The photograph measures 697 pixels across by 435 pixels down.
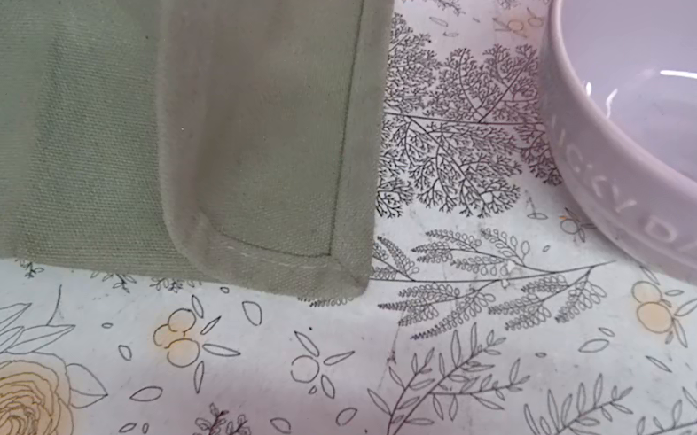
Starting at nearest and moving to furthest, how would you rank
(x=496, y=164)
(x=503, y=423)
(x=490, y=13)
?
(x=503, y=423)
(x=496, y=164)
(x=490, y=13)

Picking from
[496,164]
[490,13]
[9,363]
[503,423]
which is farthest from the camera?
[490,13]

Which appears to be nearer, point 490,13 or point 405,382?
point 405,382

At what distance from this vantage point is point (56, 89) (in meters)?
0.19

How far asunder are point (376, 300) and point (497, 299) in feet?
0.12

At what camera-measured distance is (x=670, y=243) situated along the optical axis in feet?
0.47

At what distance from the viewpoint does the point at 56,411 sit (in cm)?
17.1

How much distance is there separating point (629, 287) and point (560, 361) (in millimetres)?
32

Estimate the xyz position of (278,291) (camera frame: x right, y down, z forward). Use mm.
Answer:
(-21, 21, 185)

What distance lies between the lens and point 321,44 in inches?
9.57

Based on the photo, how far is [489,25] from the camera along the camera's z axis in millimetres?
243

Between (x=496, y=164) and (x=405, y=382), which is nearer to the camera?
(x=405, y=382)

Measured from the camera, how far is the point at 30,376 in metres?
0.18

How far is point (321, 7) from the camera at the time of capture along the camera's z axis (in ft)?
0.84

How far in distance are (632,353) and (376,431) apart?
0.07 m

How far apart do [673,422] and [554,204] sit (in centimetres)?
6.9

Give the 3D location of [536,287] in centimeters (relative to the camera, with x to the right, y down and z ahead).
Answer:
(5.8, 2.0, 17.9)

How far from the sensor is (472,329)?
174 mm

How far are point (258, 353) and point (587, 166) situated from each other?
103 millimetres

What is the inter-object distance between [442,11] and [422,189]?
90mm

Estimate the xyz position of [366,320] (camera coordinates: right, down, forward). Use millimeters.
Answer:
(6, 28, 178)

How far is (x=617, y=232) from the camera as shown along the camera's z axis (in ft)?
0.52

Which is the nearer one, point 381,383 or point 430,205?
point 381,383
